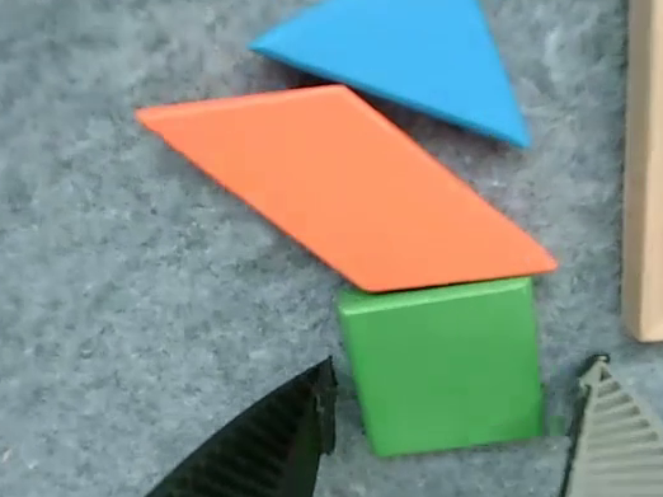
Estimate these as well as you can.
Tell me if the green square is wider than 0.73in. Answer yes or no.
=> Yes.
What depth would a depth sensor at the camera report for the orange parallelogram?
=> Roughly 3.8in.
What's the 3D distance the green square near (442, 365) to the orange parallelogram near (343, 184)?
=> Roughly 1.5in.
